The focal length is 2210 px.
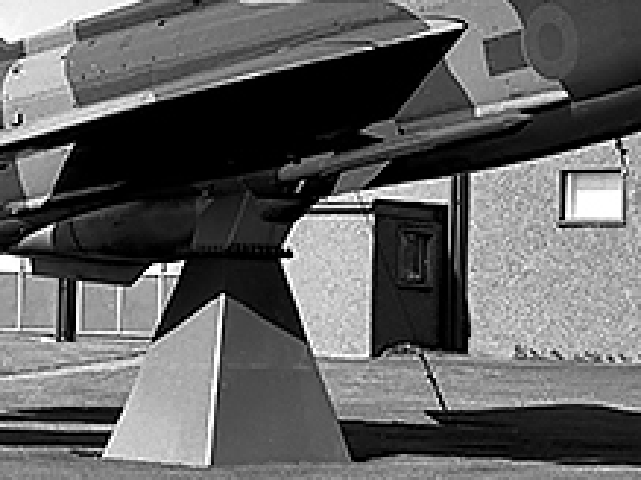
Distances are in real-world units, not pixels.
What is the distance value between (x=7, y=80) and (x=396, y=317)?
1017 inches

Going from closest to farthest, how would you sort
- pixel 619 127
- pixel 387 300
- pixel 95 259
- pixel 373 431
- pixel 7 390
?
pixel 619 127, pixel 95 259, pixel 373 431, pixel 7 390, pixel 387 300

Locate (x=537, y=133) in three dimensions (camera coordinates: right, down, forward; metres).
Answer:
(2.21, -1.09, 22.57)

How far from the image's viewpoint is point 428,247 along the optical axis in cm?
5400

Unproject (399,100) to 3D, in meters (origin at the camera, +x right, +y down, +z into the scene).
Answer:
(0.82, -1.45, 23.00)

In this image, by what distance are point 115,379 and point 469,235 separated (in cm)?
1414

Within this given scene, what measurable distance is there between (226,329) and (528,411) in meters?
13.4

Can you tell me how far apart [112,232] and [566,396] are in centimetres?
1617

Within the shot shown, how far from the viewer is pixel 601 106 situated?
22.1 meters

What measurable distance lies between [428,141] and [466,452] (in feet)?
20.4

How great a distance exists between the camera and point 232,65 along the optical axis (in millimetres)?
23692

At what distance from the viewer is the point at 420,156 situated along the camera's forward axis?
2285 cm

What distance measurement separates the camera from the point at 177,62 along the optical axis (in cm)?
2448

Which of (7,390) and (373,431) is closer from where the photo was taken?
(373,431)

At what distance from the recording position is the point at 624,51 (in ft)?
70.9

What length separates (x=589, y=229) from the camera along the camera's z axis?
5256 centimetres

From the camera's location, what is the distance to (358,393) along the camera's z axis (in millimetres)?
40762

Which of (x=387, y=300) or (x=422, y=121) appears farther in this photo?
(x=387, y=300)

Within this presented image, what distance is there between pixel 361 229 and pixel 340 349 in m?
2.83

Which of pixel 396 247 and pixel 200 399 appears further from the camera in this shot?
pixel 396 247

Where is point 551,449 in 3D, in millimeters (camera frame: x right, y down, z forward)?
(3008, 2722, 28829)

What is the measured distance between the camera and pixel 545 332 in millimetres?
53183

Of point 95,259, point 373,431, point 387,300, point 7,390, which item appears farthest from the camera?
point 387,300
